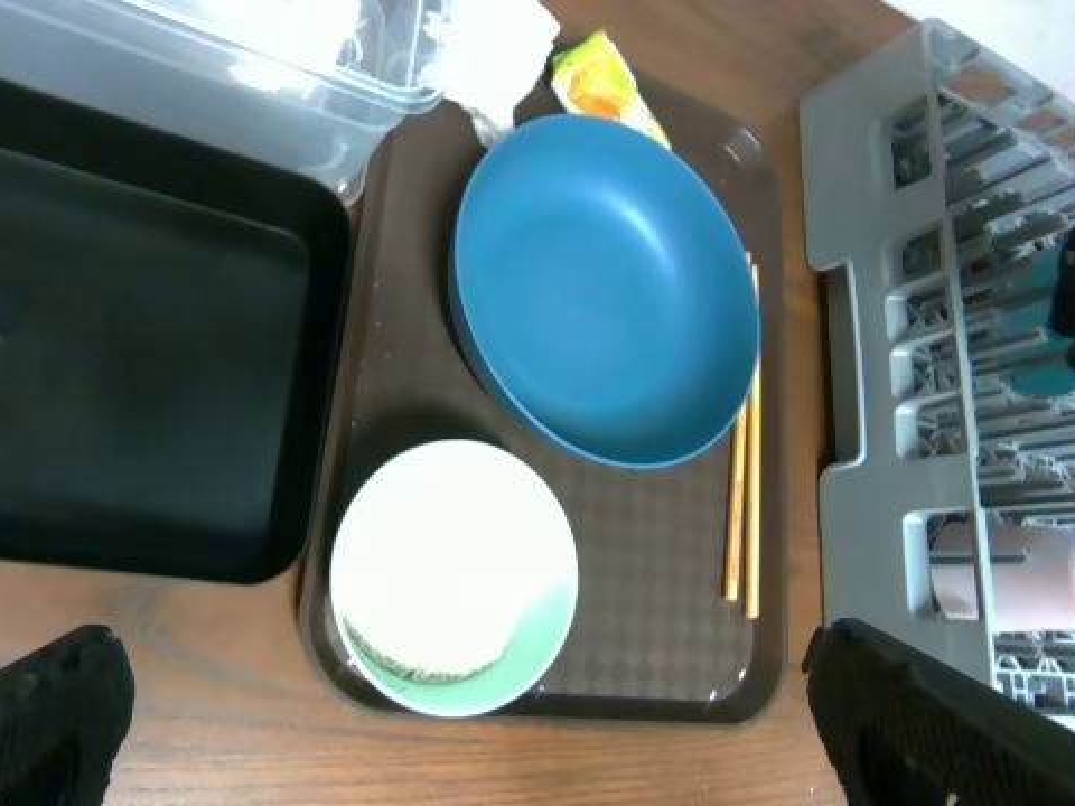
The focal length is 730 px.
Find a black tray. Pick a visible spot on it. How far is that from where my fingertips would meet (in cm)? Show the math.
Where the fingertips would meet: pixel (459, 660), depth ≈ 9.5 cm
Black tray: pixel (43, 280), depth ≈ 31.4 cm
Forward = object depth − fingertip depth = 31.4 − 9.5 = 21.9 cm
Right of the fingertips ≈ -18.3 cm
Down from the fingertips ≈ -8.7 cm
Total distance = √(forward² + right² + down²) = √(21.9² + (-18.3)² + (-8.7)²) = 29.8 cm
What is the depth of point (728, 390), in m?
0.42
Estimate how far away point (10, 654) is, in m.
0.28
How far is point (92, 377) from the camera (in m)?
0.32
